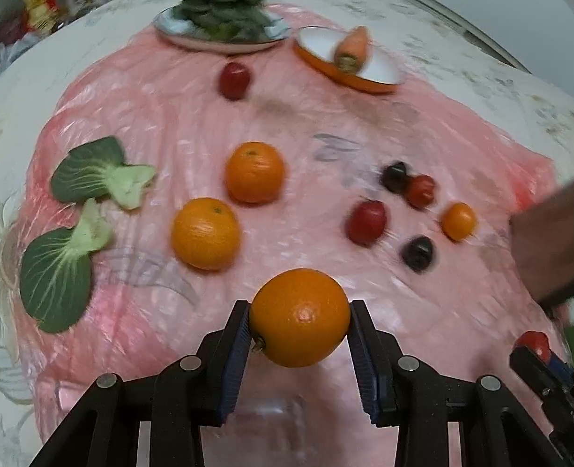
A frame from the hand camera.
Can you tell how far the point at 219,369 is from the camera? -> 74 millimeters
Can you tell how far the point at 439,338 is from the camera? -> 182 millimeters
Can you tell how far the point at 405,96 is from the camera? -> 362 millimeters
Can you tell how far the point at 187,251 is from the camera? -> 156 millimeters
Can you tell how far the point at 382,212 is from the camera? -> 198 millimeters
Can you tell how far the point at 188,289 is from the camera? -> 161 millimeters
